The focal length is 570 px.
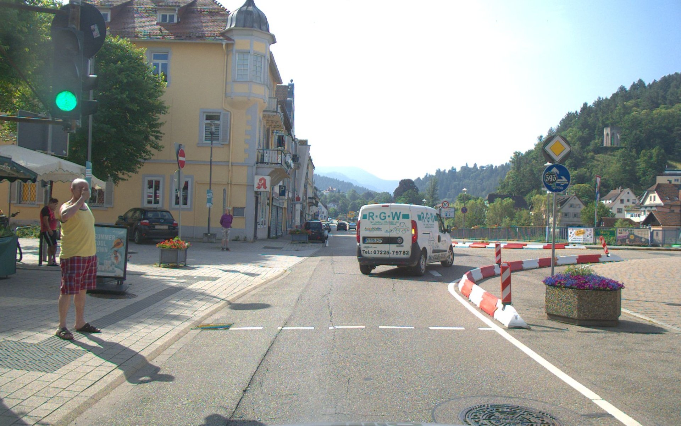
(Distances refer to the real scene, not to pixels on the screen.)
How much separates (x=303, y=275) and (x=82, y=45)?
32.4ft

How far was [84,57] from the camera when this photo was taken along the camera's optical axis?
5.86 meters

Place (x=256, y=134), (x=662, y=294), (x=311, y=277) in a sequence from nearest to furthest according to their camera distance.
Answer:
(x=662, y=294) → (x=311, y=277) → (x=256, y=134)

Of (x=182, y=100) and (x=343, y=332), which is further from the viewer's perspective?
(x=182, y=100)

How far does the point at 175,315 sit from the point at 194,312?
421 millimetres

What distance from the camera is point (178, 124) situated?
1247 inches

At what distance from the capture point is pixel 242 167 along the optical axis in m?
31.4

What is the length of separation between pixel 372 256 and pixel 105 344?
29.8 ft

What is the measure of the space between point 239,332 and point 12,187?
9.36m

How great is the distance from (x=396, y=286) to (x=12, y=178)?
840 cm

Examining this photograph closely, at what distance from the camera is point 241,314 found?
29.5 feet

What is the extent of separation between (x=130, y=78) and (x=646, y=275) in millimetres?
21462

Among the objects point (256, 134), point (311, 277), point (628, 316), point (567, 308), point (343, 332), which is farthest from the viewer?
point (256, 134)

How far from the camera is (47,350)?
19.7ft

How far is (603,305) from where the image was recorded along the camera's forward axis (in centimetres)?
853

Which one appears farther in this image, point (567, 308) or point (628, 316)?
point (628, 316)

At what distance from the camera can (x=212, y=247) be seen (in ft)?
81.9

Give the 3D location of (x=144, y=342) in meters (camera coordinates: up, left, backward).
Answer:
(-1.50, 2.39, -6.79)

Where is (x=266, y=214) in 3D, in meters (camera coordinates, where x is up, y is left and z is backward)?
(-0.31, 5.28, -37.85)

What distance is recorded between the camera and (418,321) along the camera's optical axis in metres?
8.46

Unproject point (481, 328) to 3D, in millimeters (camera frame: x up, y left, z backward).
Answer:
(-1718, -2053, -8696)

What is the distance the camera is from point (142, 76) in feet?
88.1

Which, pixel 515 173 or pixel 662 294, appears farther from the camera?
pixel 662 294
